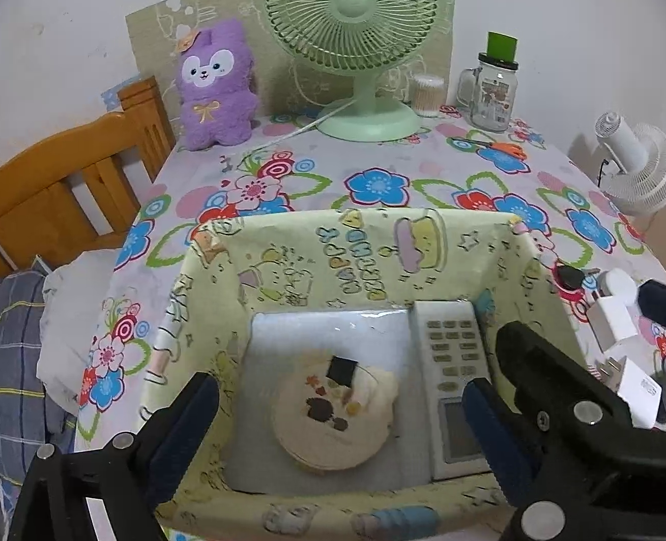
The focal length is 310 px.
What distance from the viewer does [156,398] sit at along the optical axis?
109mm

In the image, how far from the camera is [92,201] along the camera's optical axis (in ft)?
1.84

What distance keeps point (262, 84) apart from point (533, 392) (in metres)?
0.60

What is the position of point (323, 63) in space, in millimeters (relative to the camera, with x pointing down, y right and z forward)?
(-265, -13, 338)

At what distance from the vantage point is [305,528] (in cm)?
7.4

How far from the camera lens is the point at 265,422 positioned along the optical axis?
18.0 centimetres

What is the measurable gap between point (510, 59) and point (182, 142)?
0.58 metres

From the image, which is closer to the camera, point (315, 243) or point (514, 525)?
point (514, 525)

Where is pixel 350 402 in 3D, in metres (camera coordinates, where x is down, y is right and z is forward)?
(0.080, 0.011, 0.179)

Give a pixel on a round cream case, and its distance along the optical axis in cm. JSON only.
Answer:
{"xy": [335, 419], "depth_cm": 17.2}

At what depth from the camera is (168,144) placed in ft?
1.64

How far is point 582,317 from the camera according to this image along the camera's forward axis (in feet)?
0.73

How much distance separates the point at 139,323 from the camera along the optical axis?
9.70 inches

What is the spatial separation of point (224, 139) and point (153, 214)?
17.9cm

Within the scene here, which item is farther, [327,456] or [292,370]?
[292,370]

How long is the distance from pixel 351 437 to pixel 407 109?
503mm

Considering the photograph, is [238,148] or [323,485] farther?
[238,148]

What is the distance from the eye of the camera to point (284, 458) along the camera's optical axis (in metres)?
0.16

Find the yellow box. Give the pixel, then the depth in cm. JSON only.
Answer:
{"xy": [335, 244], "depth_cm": 18.1}
